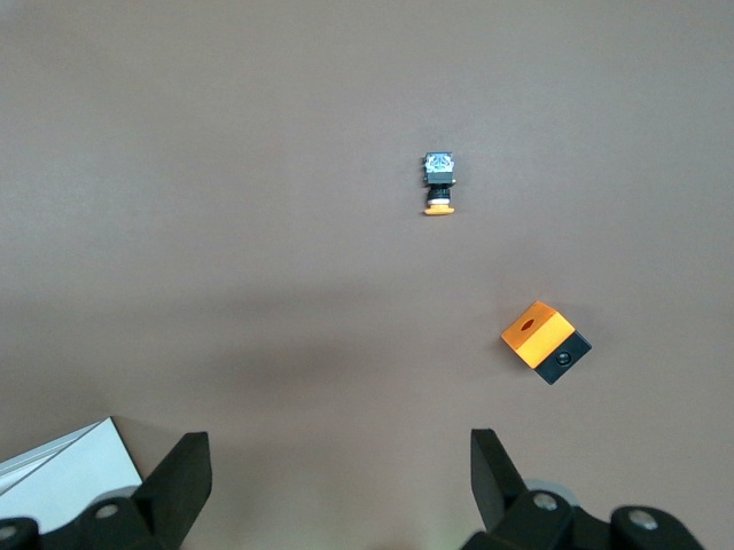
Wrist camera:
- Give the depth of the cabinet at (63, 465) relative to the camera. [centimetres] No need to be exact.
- Its depth is about 55 centimetres.
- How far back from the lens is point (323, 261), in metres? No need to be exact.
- About 0.62 metres from the camera.
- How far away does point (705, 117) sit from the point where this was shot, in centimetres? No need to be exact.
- Depth: 57 centimetres.
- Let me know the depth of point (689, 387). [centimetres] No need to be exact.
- Maybe 62 centimetres.
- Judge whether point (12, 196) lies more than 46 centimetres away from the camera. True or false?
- true
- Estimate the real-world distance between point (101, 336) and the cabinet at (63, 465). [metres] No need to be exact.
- My estimate is 0.18 metres.
